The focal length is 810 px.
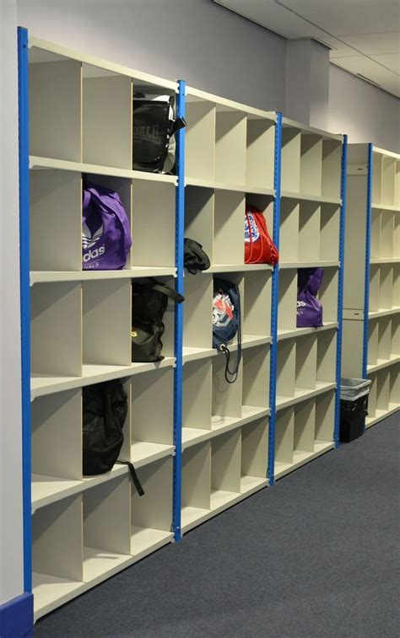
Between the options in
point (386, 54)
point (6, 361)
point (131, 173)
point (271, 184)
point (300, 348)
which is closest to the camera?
point (6, 361)

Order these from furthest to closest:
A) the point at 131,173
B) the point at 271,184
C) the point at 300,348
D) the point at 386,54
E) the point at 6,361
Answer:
the point at 386,54 > the point at 300,348 > the point at 271,184 > the point at 131,173 > the point at 6,361

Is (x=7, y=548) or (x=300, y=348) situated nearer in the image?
(x=7, y=548)

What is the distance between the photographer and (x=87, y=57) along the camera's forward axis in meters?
3.06

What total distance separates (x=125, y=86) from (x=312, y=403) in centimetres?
279

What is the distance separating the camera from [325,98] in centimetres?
630

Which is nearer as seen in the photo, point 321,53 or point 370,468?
point 370,468

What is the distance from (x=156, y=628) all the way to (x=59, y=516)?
57 cm

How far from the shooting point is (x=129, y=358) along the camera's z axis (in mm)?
3459

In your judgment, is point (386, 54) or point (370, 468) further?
point (386, 54)

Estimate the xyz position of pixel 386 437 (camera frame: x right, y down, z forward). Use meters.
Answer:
(1.38, 0.88, 6.04)

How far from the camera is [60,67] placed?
3.07 metres

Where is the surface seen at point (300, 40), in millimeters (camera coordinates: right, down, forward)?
(750, -2078, 6059)

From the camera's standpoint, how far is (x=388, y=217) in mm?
6879

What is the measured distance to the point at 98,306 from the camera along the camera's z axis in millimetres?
3480

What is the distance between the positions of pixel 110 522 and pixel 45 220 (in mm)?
1338

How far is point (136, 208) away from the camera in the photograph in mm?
3783

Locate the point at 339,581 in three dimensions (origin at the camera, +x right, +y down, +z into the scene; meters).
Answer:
(0.59, 1.12, 3.46)

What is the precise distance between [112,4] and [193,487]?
253 centimetres

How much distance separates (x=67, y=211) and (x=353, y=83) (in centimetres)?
512

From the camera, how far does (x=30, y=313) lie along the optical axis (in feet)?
10.5

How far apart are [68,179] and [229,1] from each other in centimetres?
254

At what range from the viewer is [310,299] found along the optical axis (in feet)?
17.2
